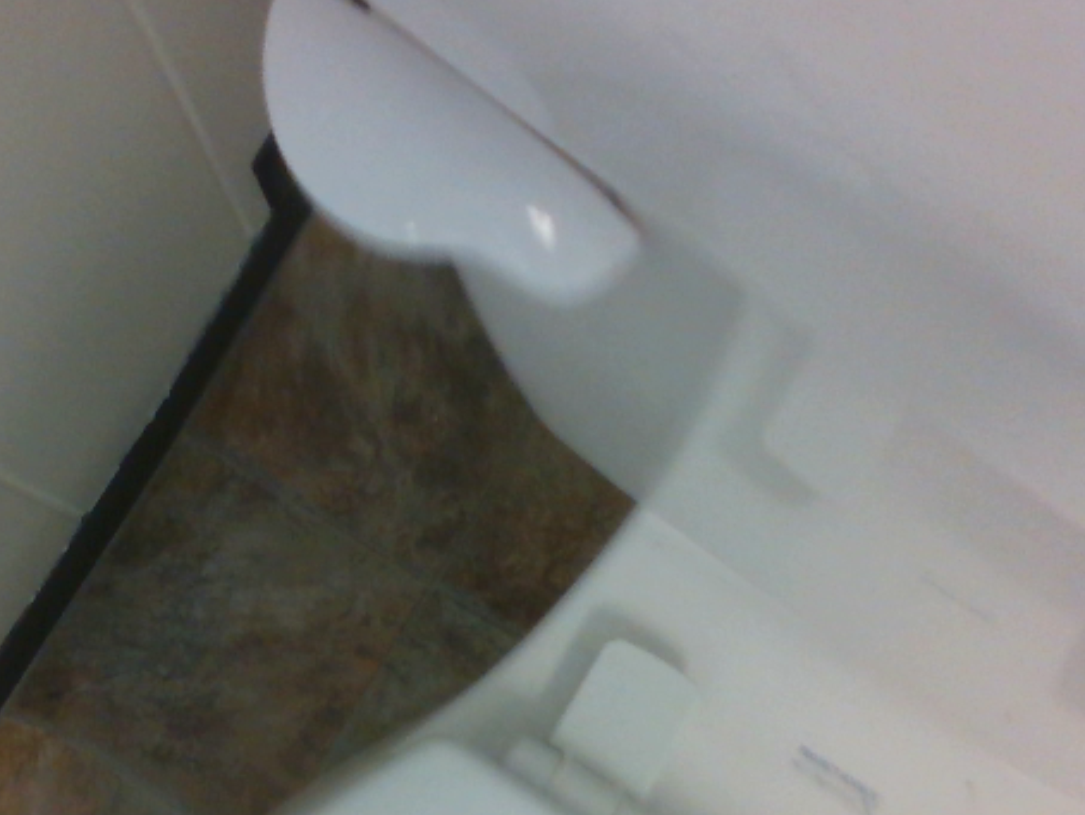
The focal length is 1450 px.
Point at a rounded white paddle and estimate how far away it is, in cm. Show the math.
Position in the image: (433, 163)
Endpoints: (366, 245), (479, 91)
Size in pixels = sqrt((479 - 366)^2 + (245 - 91)^2) = 191 px
Real size ≈ 3.2 cm
Depth = focal length * real size / size in pixels = 1450 * 3.2 / 191 = 24.3 cm
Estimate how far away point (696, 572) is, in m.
0.503
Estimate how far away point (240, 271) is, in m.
0.768
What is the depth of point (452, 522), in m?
0.829
